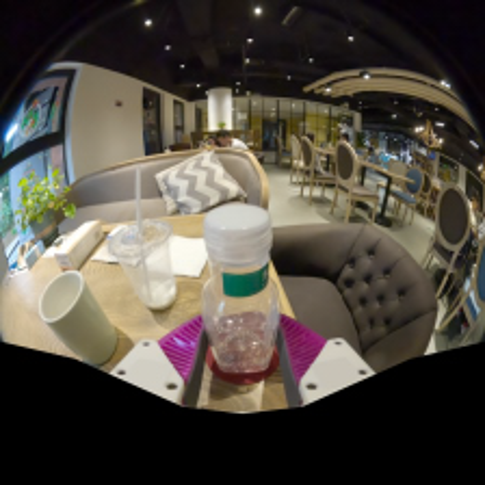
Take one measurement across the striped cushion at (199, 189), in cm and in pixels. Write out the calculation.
Real size ≈ 36.1 cm
Edge pixels: (176, 203), (227, 173)
Size in pixels = √((227 − 176)² + (203 − 173)²) = 59 px
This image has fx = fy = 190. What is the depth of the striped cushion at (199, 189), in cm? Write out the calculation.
Depth = focal length × real size ÷ size in pixels = 190 × 36.1 ÷ 59 = 116.3 cm
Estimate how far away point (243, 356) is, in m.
0.13
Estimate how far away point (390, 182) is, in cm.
192.5
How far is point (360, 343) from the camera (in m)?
0.42
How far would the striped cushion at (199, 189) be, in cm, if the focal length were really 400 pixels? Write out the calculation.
Depth = focal length × real size ÷ size in pixels = 400 × 36.1 ÷ 59 = 244.7 cm
